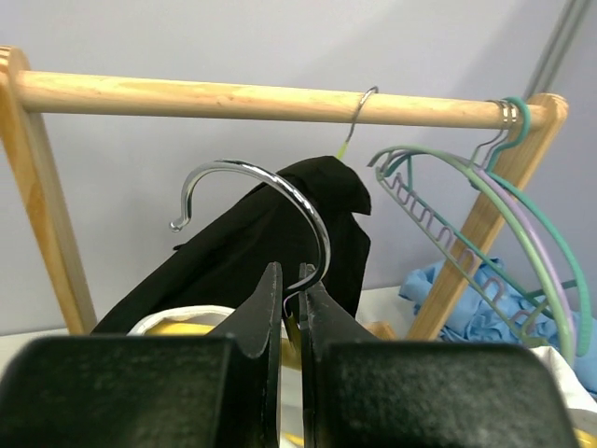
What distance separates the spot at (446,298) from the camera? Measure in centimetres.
Roughly 58 cm.
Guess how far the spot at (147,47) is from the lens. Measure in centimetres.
Roughly 51 cm.
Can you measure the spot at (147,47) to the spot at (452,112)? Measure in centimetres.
Roughly 42 cm.
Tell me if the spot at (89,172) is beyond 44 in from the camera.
No.
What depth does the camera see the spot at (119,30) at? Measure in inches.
Roughly 19 in.
